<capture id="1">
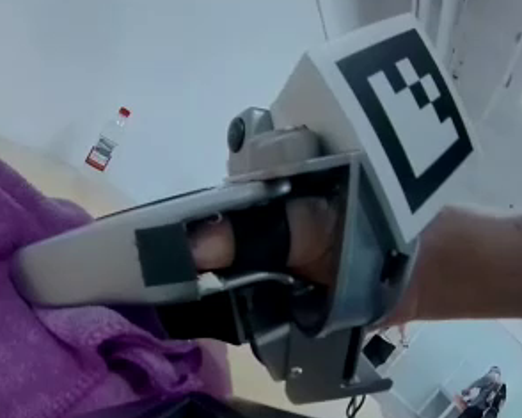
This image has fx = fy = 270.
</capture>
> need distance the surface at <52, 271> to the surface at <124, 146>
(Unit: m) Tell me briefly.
roughly 0.931m
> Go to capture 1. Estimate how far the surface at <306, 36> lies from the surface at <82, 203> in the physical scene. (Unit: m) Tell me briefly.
Just about 1.548m.
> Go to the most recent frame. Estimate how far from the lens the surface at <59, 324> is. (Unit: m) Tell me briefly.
0.081m from the camera.
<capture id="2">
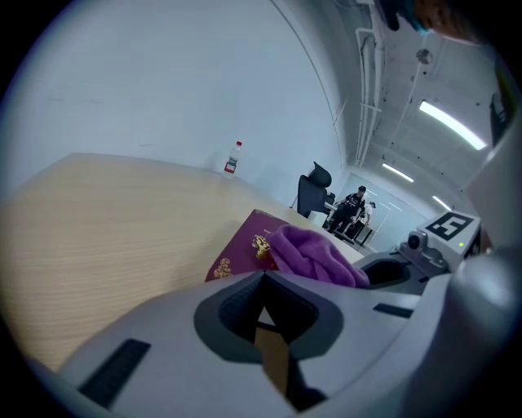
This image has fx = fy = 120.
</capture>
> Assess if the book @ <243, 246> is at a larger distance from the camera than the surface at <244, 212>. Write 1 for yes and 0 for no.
0
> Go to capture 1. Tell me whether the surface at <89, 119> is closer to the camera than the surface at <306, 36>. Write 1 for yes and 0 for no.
1
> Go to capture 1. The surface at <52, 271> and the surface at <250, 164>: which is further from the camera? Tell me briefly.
The surface at <250, 164> is further away.
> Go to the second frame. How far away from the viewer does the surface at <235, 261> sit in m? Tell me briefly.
Approximately 0.134m.
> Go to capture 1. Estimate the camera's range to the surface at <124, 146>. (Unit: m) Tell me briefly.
I'd say 0.886m.
